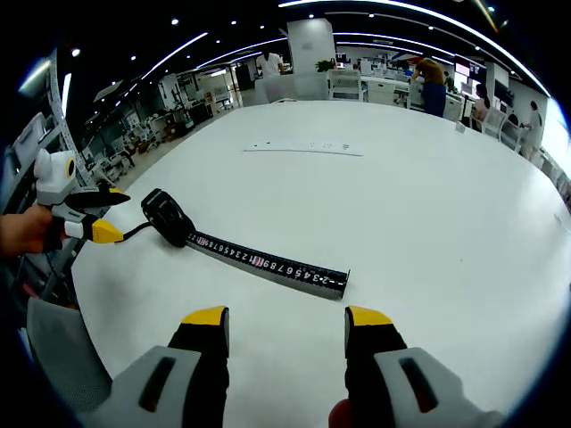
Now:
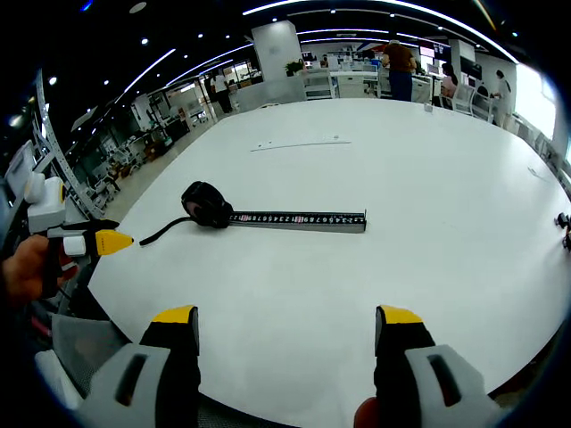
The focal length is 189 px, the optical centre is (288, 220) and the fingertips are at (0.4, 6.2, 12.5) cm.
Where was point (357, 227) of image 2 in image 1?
[331, 293]
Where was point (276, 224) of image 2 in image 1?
[230, 260]
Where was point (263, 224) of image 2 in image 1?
[217, 255]
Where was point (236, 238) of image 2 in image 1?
[190, 263]
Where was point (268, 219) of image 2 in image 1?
[224, 251]
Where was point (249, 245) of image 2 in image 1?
[200, 275]
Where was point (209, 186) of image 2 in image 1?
[166, 197]
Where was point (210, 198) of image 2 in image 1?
[162, 212]
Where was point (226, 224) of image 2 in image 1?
[183, 243]
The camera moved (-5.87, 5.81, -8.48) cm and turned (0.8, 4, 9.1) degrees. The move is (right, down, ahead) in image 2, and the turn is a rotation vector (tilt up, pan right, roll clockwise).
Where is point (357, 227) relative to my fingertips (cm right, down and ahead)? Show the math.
Match in image 1: (331, 293)
Lens distortion: small
Without the rotation = (331, 293) rotated by (-0.8, -4, -9.1) degrees = (329, 288)
Disparity in y = 288 - 227 = 61 px
Pixels from centre = 288 - 220 = 68 px
Depth = (focal length * move down - pixels from centre * move ahead) / disparity = (189 * 5.81 - 68 * (-8.48)) / 61 = (1098.09 - (-576.64)) / 61 = 1674.73 / 61 = 27.5 cm
Right of the camera ~ 10.5 cm
Down from the camera ~ 1.1 cm
From the fingertips = (right, down, depth) - fingertips = (10.5, 1.1, 27.5) - (0.4, 6.2, 12.5) = (10.1, -5.1, 15.0) cm
Would the fingertips close on that exact spot? no
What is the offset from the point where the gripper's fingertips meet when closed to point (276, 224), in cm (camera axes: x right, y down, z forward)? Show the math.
Match in image 1: (230, 260)
Lens distortion: small
Without the rotation = (230, 260) rotated by (-0.8, -4, -9.1) degrees = (223, 274)
Disparity in x = 223 - 276 = -53 px
Pixels from centre = 223 - 288 = -65 px
Depth = (focal length * move right - pixels from centre * move ahead) / disparity = (189 * (-5.87) - (-65) * (-8.48)) / (-53) = (-1109.43 - 551.2) / (-53) = -1660.63 / (-53) = 31.3 cm
Right of the camera = (x - centre x) * depth / focal length = (276 - 288) * 31.3 / 189 = -2.0 cm
Down from the camera = (y - centre y) * depth / focal length = (224 - 220) * 31.3 / 189 = 0.7 cm
From the fingertips = (right, down, depth) - fingertips = (-2.0, 0.7, 31.3) - (0.4, 6.2, 12.5) = (-2.4, -5.5, 18.8) cm
Would the fingertips close on that exact spot? no
